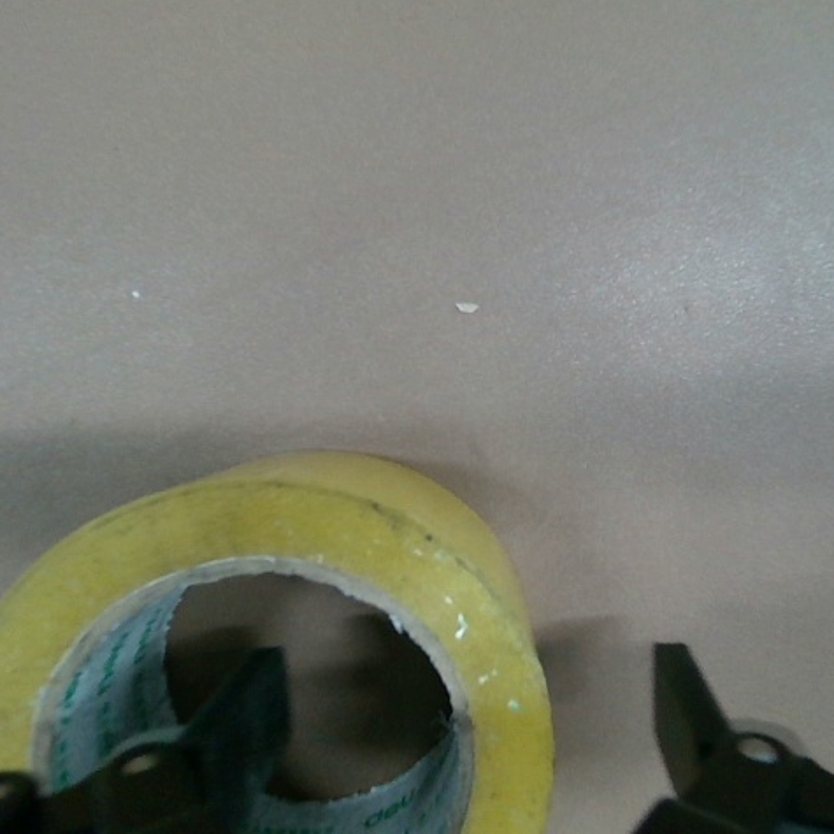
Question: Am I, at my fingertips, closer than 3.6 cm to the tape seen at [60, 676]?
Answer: no

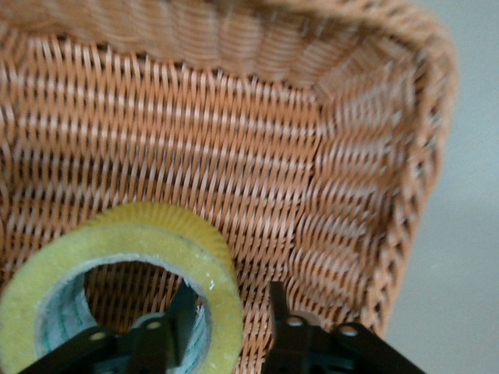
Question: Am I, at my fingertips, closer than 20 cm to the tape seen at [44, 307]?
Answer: yes

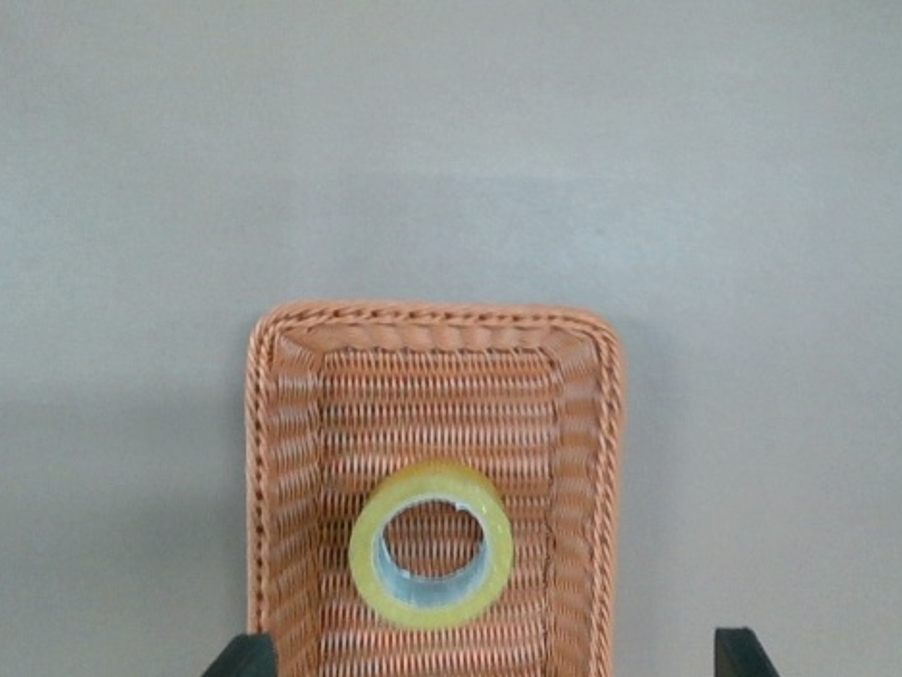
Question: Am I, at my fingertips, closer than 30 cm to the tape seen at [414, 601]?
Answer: no

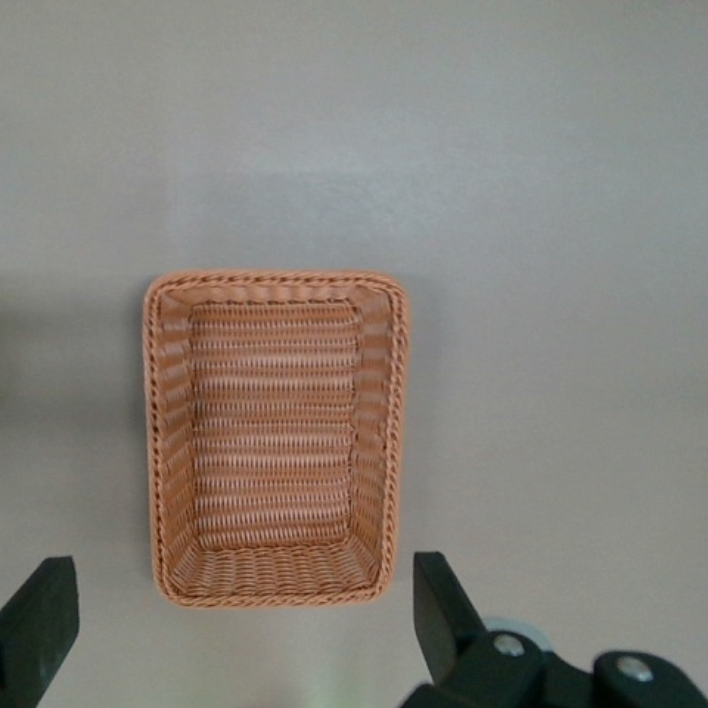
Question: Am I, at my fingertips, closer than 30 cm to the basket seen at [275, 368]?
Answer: no

